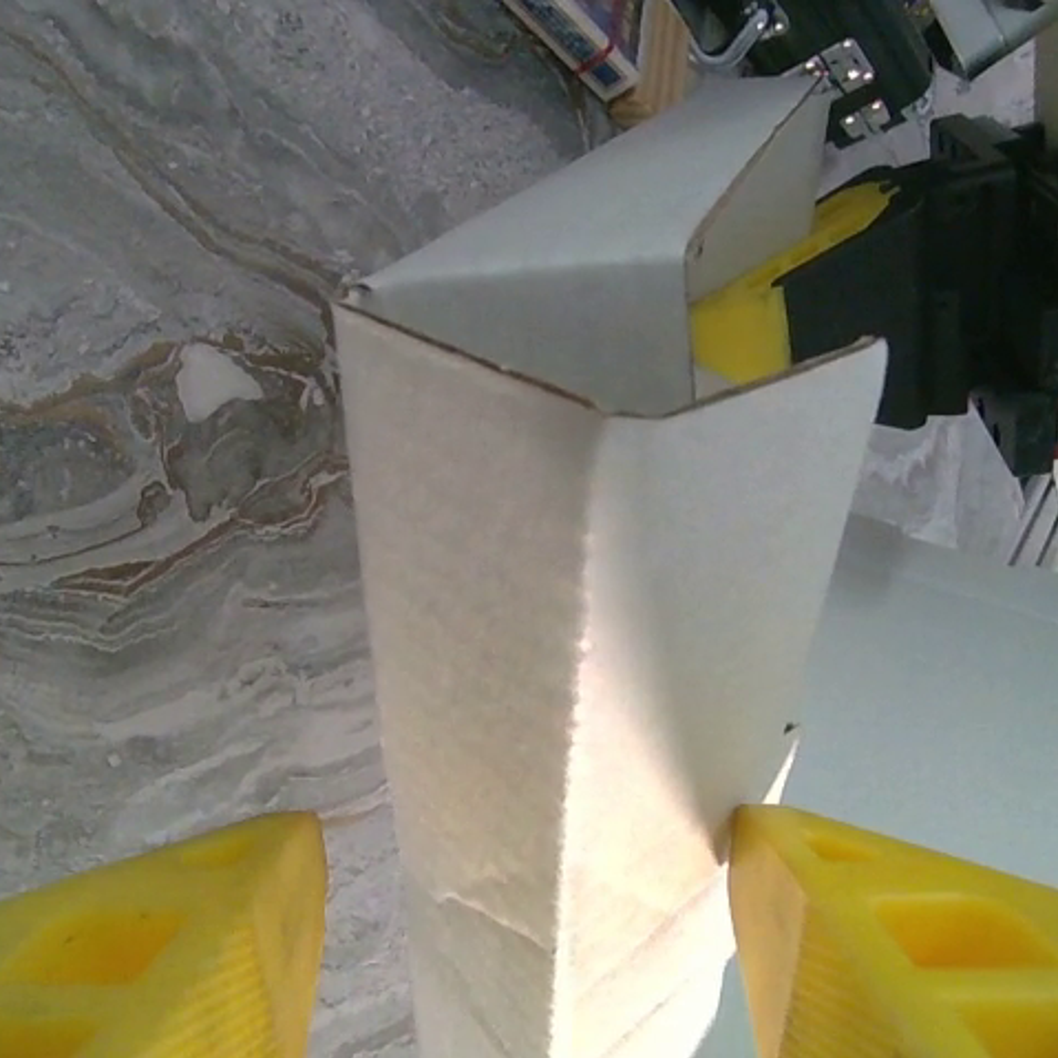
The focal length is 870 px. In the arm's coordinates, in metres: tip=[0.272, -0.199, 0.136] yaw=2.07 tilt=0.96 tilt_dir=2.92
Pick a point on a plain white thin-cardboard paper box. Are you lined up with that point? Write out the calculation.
Plain white thin-cardboard paper box: pixel (597, 542)
Going straight down, the gripper lands at: (524, 857)
Error right in the picture ≈ -0.022 m, ignoring height (the point only appears right of the landing spot because of the viewpoint)
Error up in the picture ≈ 0.027 m
Picture right, in the arm's axes = (cos(yaw), sin(yaw)) = (cos(2.07), sin(2.07)) = (-0.479, 0.878)
Picture up, in the arm's axes = (-sin(yaw), cos(yaw)) = (-0.878, -0.479)
Move = error right · picture right + error up · picture up = -0.022 · (-0.479, 0.878) + 0.027 · (-0.878, -0.479) = (-0.013, -0.032) m
New position = tip + move = (0.272, -0.199) + (-0.013, -0.032) = (0.259, -0.231) m
Distance to move = √((-0.013)² + (-0.032)²) = 0.035 m
Lined up (within 0.02 m)? 0.035 ≥ 0.02, so no
